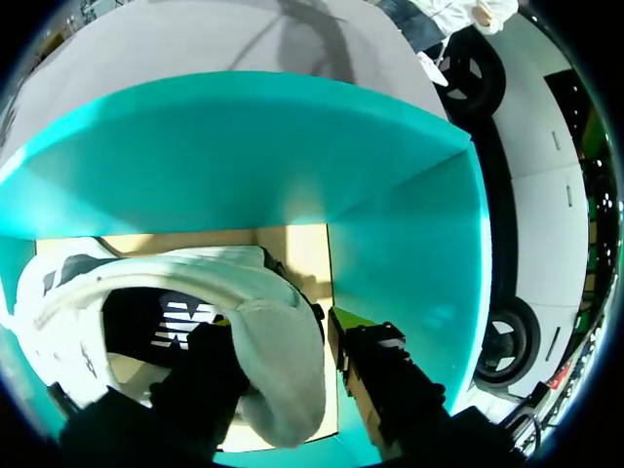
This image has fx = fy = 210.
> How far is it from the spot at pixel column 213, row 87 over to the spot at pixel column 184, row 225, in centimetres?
11.4 centimeters
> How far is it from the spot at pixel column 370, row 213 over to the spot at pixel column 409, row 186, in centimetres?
3.6 centimeters
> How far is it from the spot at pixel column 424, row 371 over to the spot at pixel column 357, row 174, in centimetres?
10.0 centimeters
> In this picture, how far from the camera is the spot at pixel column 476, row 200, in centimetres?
5.3 centimeters
